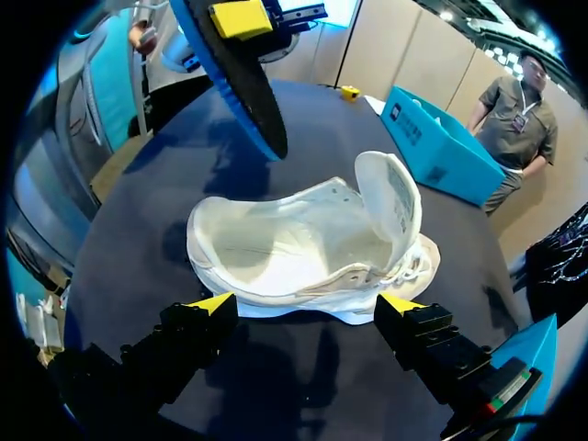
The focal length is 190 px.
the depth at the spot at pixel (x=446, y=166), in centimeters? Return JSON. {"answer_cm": 33.5}
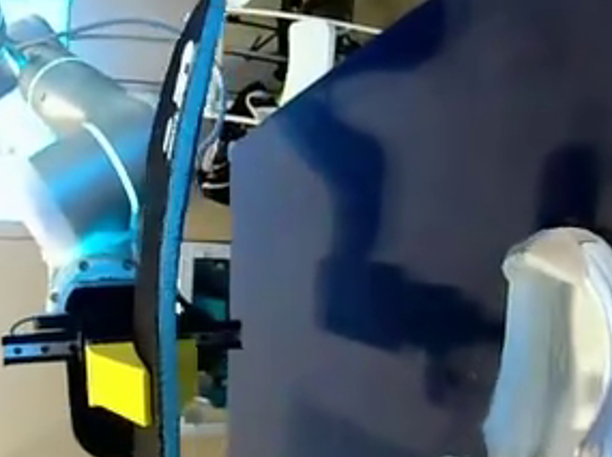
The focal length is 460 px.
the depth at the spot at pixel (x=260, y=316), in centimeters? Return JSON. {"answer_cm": 85.3}
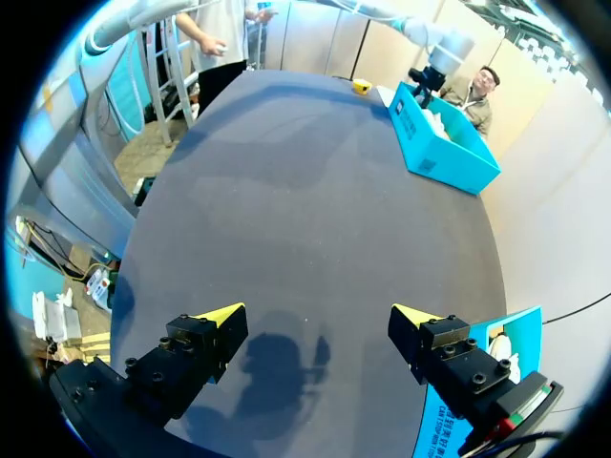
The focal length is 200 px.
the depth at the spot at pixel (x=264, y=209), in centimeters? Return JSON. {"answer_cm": 37.2}
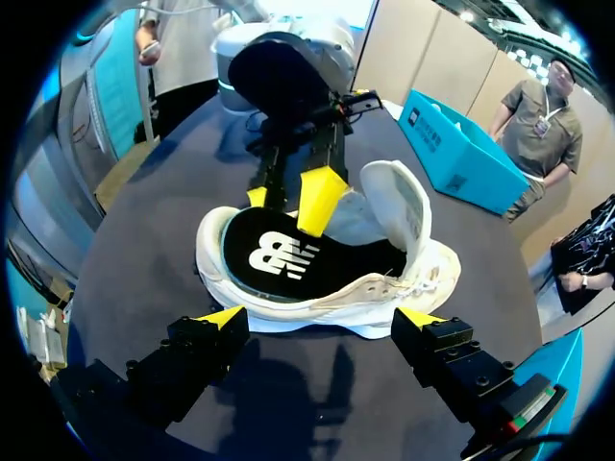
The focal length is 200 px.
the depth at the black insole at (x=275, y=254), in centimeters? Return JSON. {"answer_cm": 12.9}
